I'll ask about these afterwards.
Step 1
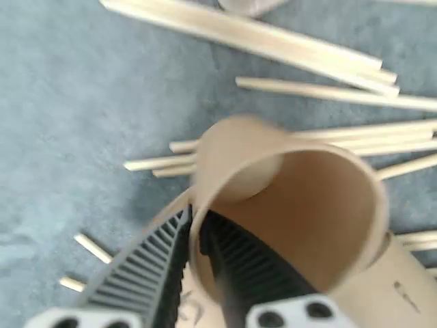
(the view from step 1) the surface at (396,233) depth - 198 millimeters
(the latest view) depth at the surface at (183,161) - 213 millimeters
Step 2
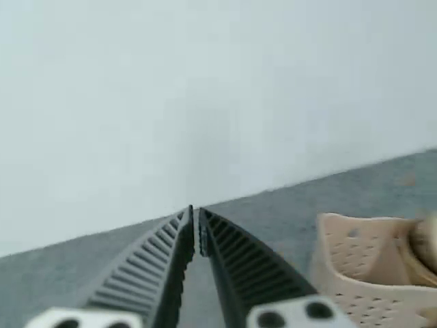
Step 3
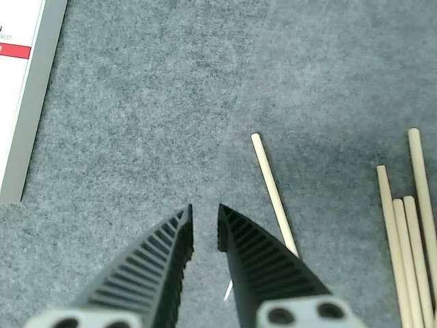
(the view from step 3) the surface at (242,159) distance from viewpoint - 215 millimeters
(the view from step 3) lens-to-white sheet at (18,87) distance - 226 millimeters
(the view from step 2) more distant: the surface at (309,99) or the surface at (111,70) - the surface at (309,99)
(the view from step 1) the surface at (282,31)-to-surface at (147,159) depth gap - 29 millimeters
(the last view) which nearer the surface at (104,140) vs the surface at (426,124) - the surface at (426,124)
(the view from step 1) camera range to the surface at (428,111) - 187 millimeters
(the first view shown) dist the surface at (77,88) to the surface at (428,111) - 230 millimeters
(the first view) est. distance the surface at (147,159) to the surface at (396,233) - 172 millimeters
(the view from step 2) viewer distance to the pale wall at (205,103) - 423 millimeters
